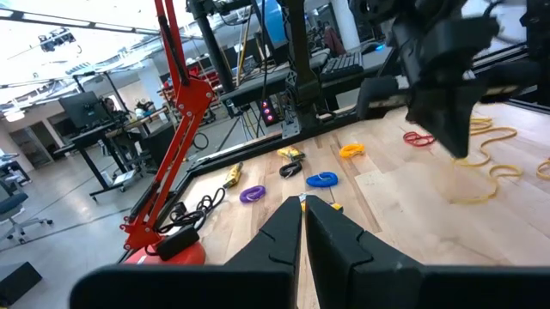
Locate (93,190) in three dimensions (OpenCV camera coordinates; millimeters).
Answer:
(-3249, 582, 4869)

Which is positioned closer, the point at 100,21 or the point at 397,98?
the point at 397,98

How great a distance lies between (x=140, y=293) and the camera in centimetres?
3.5

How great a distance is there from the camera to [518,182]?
330mm

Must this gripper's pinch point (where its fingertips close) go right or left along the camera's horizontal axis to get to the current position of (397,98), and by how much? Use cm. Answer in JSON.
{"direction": "right", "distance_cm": 13.2}

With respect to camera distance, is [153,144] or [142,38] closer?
[153,144]

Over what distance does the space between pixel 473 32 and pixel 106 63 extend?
605.7 cm

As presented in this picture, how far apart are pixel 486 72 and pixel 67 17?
590.4 centimetres

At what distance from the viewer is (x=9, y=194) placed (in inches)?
145.33

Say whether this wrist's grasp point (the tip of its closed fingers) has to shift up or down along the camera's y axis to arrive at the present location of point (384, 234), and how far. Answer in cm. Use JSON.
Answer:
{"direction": "down", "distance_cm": 7.4}

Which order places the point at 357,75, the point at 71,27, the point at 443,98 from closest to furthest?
1. the point at 443,98
2. the point at 357,75
3. the point at 71,27

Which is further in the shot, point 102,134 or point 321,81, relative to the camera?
point 102,134

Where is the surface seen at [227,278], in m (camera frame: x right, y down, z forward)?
(-0.006, 0.015, 0.035)

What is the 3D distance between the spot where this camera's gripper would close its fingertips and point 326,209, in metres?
0.019

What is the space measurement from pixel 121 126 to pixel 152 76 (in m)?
1.451

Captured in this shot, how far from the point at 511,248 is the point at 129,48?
6.081m

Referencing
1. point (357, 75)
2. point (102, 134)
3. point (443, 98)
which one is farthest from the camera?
point (102, 134)

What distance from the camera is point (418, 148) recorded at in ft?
1.613

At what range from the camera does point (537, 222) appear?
27.2cm

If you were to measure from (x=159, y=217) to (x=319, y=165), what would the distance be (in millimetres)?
344

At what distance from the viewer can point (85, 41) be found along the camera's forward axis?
15.957ft

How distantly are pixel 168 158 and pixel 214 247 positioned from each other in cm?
16.0

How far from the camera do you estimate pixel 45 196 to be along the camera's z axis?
4961 mm

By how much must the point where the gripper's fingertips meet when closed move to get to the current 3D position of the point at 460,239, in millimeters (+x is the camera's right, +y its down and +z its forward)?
(180, 67, 177)

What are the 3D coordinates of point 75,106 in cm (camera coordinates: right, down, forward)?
(-293.3, -73.0, 399.7)

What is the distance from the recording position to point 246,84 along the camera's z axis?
1.249 metres

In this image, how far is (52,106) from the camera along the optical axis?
5.109 m
